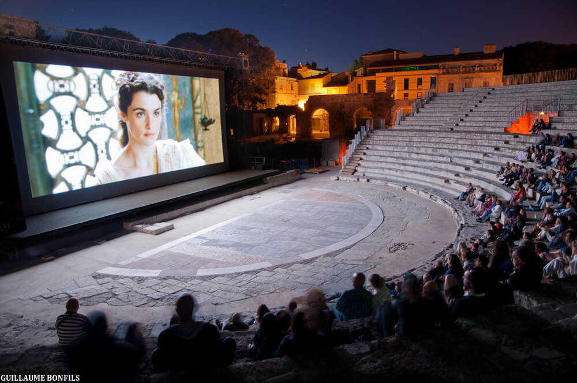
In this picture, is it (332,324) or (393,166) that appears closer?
(332,324)

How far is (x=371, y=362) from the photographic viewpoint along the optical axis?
3475 millimetres

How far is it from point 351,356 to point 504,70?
46.6 meters

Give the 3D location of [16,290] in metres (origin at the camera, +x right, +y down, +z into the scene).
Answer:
(-5.54, 2.03, 7.61)

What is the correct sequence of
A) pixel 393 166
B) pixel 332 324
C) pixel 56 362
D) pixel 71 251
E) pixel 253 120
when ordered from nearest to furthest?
pixel 56 362 < pixel 332 324 < pixel 71 251 < pixel 393 166 < pixel 253 120

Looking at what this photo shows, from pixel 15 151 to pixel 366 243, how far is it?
10333 millimetres

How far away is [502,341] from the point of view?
366 cm

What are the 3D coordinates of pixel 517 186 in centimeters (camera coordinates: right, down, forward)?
(669, -16, 1094)

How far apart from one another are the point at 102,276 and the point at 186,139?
9.83 meters

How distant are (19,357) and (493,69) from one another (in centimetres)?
4045

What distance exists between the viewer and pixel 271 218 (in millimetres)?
12438

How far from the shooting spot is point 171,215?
12.8m

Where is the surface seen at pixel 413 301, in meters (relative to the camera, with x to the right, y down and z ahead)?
(1.33, 1.17, 3.97)

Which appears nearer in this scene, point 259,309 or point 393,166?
point 259,309

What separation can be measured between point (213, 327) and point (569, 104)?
19.3m

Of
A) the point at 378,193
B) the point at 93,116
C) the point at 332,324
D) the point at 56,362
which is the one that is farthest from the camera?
the point at 378,193

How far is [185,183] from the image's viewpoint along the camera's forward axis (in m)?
16.7

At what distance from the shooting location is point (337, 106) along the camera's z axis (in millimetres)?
34625

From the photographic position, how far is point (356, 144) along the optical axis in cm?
2150

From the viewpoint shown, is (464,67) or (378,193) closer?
(378,193)

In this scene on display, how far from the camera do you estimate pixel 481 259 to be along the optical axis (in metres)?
5.72

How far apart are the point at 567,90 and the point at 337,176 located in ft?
38.9

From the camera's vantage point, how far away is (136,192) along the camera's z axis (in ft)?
48.1
